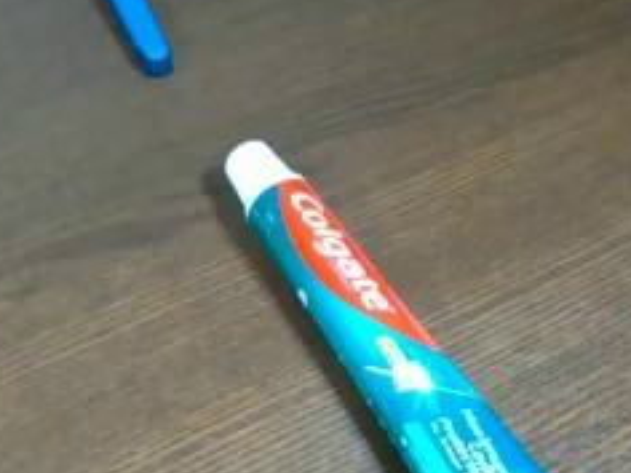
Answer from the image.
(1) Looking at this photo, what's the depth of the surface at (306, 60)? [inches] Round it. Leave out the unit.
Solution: 13
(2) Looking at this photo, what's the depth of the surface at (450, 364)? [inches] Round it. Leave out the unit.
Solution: 9
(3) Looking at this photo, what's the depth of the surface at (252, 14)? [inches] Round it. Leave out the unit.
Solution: 14
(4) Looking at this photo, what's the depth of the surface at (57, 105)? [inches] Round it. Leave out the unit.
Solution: 13
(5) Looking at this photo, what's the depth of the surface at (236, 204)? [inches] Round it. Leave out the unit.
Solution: 11
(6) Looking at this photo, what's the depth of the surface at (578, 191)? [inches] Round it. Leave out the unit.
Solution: 11
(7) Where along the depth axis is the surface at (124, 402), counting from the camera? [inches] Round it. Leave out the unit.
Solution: 9
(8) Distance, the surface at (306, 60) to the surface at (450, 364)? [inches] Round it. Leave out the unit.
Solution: 6
